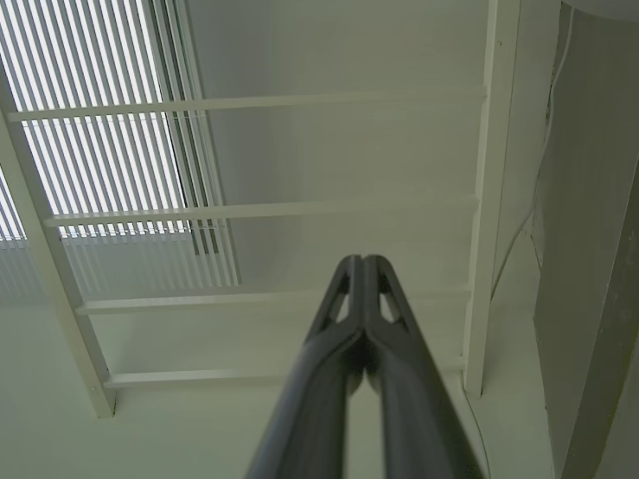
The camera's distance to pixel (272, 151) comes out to 101.5 cm.
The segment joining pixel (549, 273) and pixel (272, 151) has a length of 68.9 cm.
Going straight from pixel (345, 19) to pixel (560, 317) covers 77.4 cm.
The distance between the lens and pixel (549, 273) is 89.3 cm.
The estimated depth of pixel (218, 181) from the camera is 95.2 cm.
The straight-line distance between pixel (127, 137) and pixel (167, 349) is 50.2 cm.
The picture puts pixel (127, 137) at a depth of 91.1 cm.
